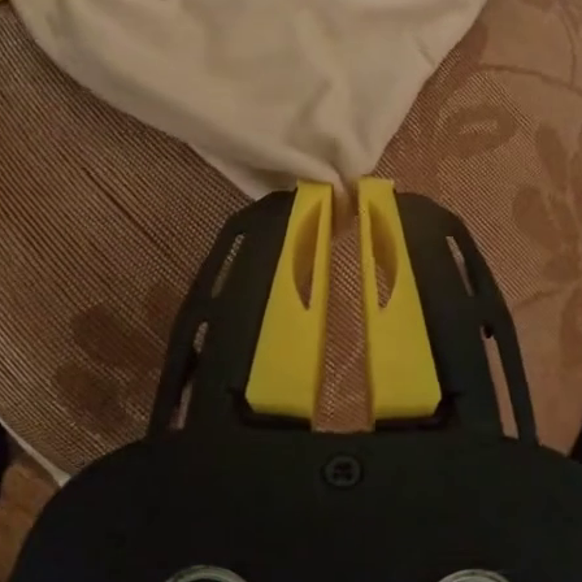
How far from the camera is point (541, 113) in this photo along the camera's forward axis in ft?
0.814

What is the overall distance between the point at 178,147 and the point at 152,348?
0.124 meters

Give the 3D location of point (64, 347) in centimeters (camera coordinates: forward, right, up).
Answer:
(21.1, -14.1, -4.2)

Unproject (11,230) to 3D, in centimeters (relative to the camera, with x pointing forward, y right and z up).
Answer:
(19.4, -17.7, 2.5)

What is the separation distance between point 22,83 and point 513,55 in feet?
1.320

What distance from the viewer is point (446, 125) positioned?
0.780ft

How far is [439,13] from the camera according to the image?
0.210 meters

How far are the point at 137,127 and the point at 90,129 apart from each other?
32 mm

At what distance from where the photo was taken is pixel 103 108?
0.200 m

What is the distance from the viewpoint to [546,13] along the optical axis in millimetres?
239

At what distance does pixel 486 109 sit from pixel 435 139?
6.1cm

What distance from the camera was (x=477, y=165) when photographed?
0.804 ft

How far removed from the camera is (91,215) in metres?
0.208

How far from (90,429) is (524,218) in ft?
1.156

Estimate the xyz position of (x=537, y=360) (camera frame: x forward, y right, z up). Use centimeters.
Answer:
(27.0, 20.3, -7.1)

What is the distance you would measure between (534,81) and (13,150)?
42.2 cm

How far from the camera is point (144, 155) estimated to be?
20.9cm

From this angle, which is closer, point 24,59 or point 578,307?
point 24,59

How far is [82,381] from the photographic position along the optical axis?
0.215 m
